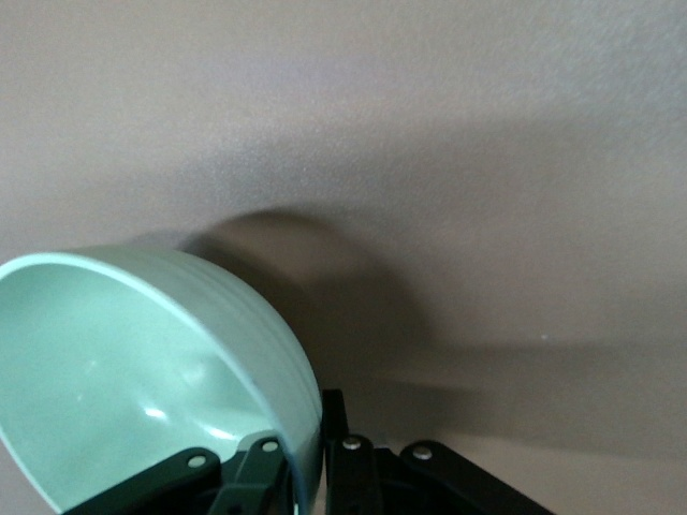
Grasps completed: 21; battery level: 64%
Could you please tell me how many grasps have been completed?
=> 21 grasps have been completed.
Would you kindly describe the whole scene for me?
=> A light green bowl is at the lower left, with black gripper fingers on either side of its rim. Behind it is a plain greyish-beige surface with soft, dark shadows falling across it.
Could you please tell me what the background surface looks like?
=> A plain greyish-beige surface
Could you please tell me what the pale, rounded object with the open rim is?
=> It appears to be a light green bowl.
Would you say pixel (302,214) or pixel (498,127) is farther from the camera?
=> Probably pixel (302,214).
